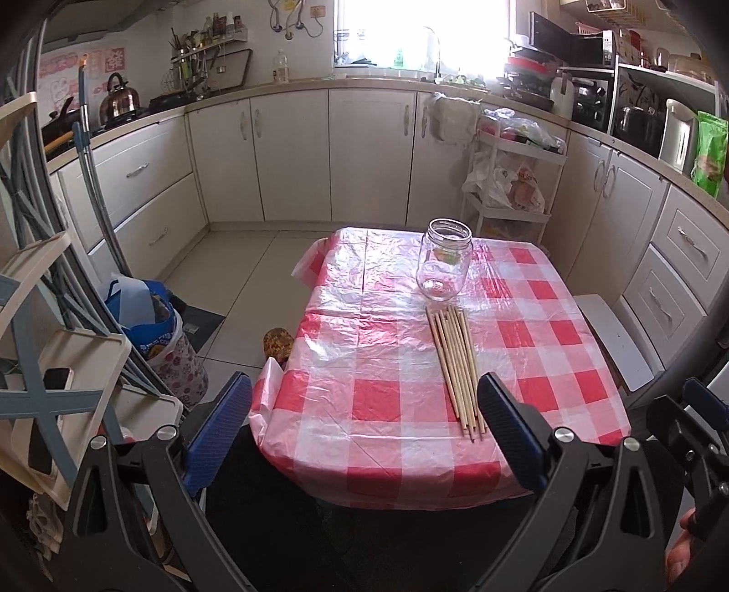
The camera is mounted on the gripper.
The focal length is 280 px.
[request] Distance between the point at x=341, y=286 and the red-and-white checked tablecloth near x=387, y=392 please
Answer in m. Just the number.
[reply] 0.209
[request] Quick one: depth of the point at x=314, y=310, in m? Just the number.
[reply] 0.424
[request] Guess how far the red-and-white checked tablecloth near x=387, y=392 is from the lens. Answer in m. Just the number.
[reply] 0.323
